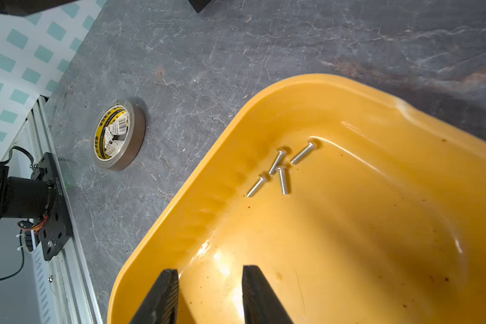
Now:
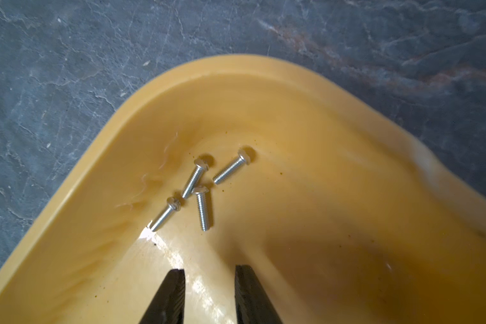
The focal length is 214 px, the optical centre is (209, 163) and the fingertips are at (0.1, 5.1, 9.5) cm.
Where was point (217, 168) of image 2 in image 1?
[293, 154]
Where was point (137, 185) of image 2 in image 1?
[240, 167]
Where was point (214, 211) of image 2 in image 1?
[291, 183]
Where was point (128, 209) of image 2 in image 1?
[232, 183]
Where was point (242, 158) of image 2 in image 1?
[311, 144]
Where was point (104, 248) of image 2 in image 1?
[216, 208]
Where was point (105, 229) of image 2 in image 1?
[218, 195]
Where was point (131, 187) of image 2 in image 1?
[236, 168]
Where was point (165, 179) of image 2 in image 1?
[257, 163]
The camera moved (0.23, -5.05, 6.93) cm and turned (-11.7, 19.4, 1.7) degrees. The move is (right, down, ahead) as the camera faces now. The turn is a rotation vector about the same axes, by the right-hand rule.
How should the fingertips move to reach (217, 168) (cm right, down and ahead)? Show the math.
Same point in image 1: (293, 154)
Lens distortion: small
Corrected for the turn = (293, 154) rotated by (11.7, -19.4, -1.7) degrees = (217, 110)
Parallax in y = 110 - 168 = -58 px
Pixels from centre = 110 - 163 = -53 px
Depth = (focal length * move down - pixels from centre * move ahead) / parallax = (214 * (-5.05) - (-53) * 6.93) / (-58) = (-1080.7 - (-367.29)) / (-58) = -713.41 / (-58) = 12.3 cm
Right of the camera = (x - centre x) * depth / focal length = (217 - 209) * 12.3 / 214 = 0.5 cm
Down from the camera = (y - centre y) * depth / focal length = (168 - 163) * 12.3 / 214 = 0.3 cm
From the fingertips = (right, down, depth) - fingertips = (0.5, 0.3, 12.3) - (0.1, 5.1, 9.5) = (0.4, -4.8, 2.8) cm
Between the fingers? no
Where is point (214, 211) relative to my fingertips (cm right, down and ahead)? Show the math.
Same point in image 1: (291, 183)
Lens distortion: small
Corrected for the turn = (291, 183) rotated by (11.7, -19.4, -1.7) degrees = (215, 138)
Parallax in y = 138 - 211 = -73 px
Pixels from centre = 138 - 163 = -25 px
Depth = (focal length * move down - pixels from centre * move ahead) / parallax = (214 * (-5.05) - (-25) * 6.93) / (-73) = (-1080.7 - (-173.25)) / (-73) = -907.45 / (-73) = 12.4 cm
Right of the camera ~ 0.3 cm
Down from the camera ~ 2.6 cm
From the fingertips = (right, down, depth) - fingertips = (0.3, 2.6, 12.4) - (0.1, 5.1, 9.5) = (0.2, -2.5, 2.9) cm
Between the fingers? no
